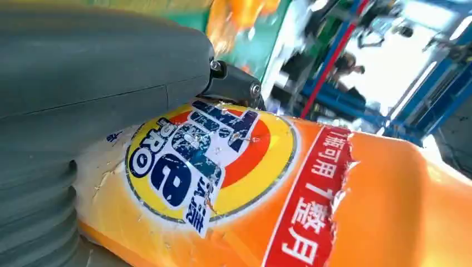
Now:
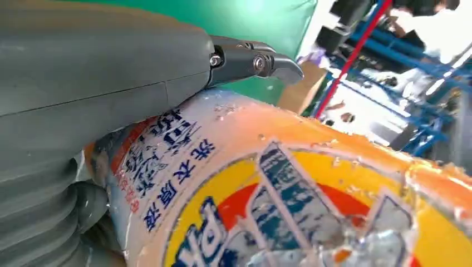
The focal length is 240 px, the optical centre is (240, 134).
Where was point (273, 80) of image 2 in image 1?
hidden
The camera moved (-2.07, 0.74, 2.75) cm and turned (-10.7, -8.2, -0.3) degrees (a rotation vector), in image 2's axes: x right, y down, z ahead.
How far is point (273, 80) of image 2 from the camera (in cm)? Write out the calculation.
Match in image 1: hidden, so can't triangulate
Depth ~ 87.1 cm
